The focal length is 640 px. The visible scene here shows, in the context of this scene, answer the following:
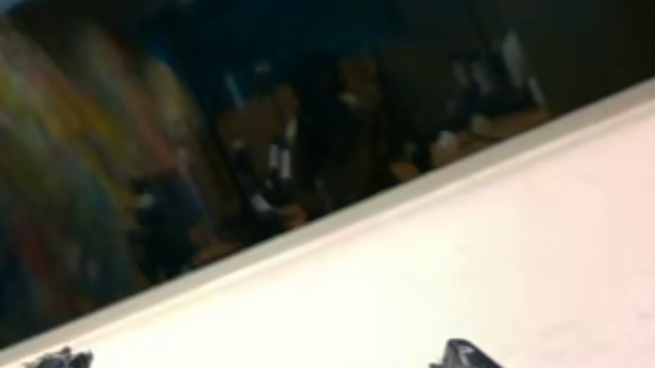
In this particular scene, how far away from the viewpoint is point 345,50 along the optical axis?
88.3 cm

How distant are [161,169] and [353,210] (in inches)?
10.98

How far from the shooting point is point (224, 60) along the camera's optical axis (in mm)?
889

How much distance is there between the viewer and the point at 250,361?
2.732ft

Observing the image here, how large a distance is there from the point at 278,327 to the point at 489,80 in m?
0.425

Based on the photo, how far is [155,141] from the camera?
0.895m

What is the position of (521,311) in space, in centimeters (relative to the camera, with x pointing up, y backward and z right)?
(-15.6, -83.0, 23.4)

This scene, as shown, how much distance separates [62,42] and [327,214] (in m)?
0.459

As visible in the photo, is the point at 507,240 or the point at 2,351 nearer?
the point at 507,240

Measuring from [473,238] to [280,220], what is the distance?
255mm

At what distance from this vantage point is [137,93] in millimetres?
893

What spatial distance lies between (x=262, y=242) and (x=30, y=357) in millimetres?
379

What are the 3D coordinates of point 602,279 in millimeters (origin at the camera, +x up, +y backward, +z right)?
(-116, -829, 329)

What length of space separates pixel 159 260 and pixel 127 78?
10.46 inches

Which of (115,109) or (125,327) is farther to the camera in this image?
(115,109)

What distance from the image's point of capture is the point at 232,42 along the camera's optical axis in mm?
888

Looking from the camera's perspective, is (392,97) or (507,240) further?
(392,97)

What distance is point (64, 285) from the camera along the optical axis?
90.3cm

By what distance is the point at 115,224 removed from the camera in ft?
2.949

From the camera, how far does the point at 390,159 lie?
0.882 m

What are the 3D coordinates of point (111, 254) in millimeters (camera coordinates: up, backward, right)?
(-102, -900, -313)
